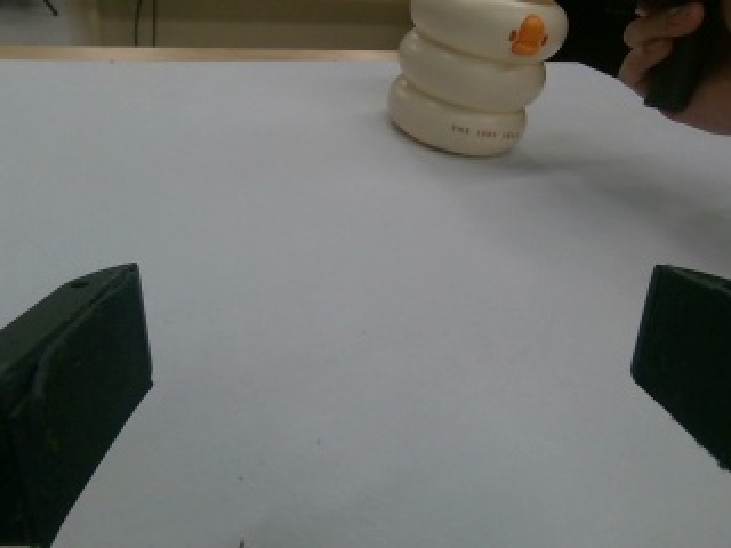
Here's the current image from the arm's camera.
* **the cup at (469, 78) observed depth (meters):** 0.31
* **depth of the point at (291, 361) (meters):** 0.17
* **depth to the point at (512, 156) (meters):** 0.37
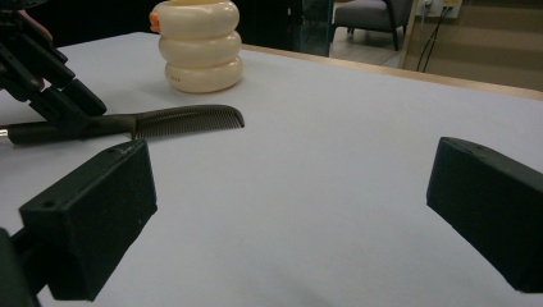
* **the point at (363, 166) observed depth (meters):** 0.22
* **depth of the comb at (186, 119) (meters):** 0.28
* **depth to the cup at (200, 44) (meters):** 0.32
